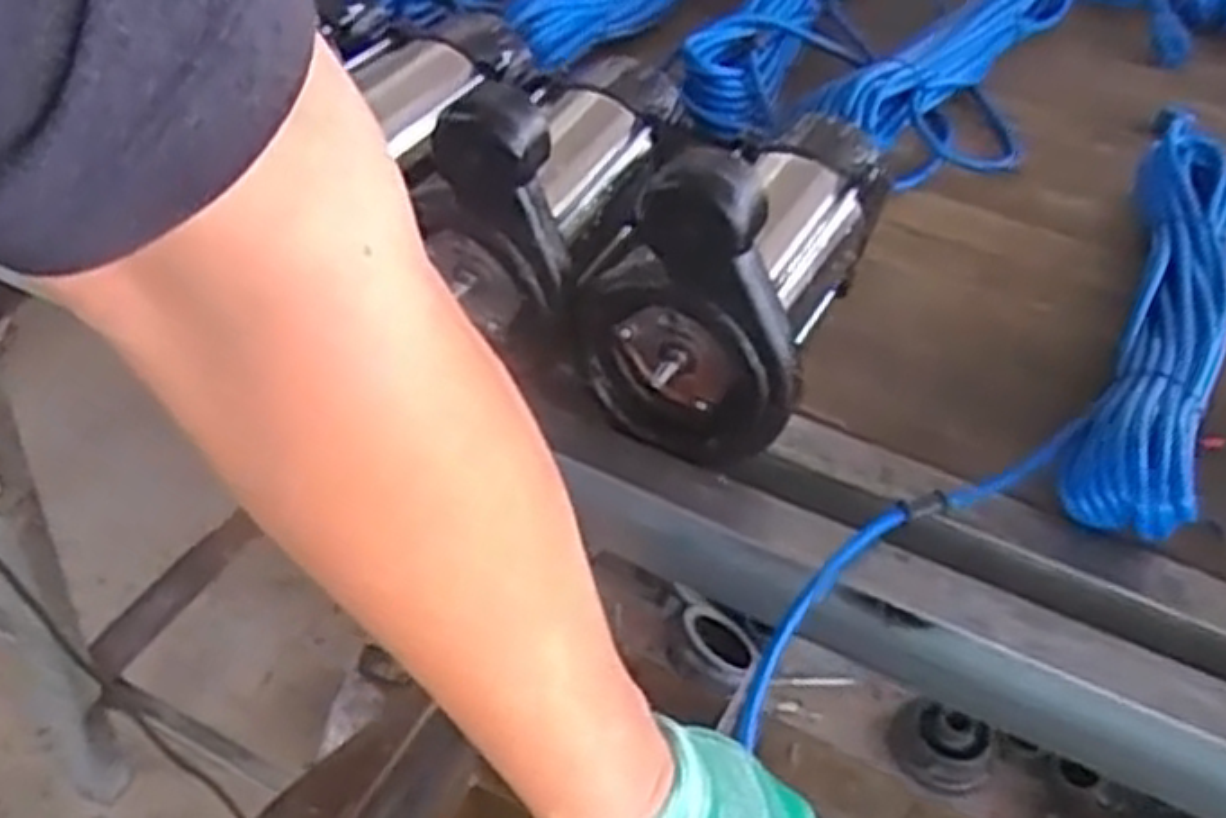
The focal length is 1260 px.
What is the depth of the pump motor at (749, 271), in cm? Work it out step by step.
Edge pixels: (817, 114), (667, 452)
True size ~ 20.3 cm
Size in pixels = sqrt((817 - 667)**2 + (452 - 114)**2) = 370 px
Distance from the camera = focal length * true size / size in pixels = 1260 * 20.3 / 370 = 69.1 cm
